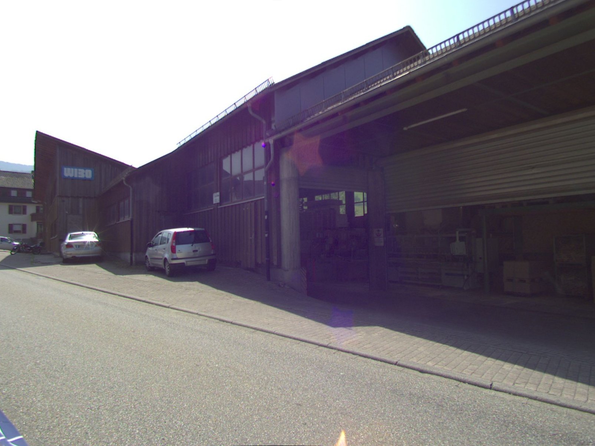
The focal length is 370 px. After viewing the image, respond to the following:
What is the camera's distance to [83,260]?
741 inches

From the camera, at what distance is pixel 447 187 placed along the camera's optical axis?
11.8 metres

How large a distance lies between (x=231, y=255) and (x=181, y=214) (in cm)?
540

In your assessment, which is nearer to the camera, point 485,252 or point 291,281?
point 291,281

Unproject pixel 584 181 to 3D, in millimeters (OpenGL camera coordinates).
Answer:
(6689, 947, -9025)

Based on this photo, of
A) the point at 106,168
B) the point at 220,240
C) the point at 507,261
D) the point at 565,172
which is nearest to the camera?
the point at 565,172

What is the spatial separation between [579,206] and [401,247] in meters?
6.48

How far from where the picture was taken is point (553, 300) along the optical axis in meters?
11.4

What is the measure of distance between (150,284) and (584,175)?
11490 millimetres

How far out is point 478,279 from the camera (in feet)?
44.2

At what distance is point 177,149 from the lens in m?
16.1

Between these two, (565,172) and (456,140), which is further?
(456,140)

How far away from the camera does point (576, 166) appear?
9.11m

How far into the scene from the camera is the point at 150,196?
54.4 ft

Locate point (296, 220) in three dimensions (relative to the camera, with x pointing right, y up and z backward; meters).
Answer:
(-0.05, 0.08, -10.72)

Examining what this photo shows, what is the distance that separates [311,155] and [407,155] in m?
3.26

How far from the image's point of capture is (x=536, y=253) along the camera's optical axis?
45.0 feet

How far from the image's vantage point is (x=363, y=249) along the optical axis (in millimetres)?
19255

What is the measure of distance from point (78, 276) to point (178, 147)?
271 inches

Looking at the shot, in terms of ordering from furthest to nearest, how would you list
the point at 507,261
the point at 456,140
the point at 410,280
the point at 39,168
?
1. the point at 39,168
2. the point at 410,280
3. the point at 507,261
4. the point at 456,140

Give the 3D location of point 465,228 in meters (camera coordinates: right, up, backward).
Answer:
(6.67, -0.21, -15.15)

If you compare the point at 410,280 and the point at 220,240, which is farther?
the point at 410,280

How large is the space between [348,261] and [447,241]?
4.53 metres
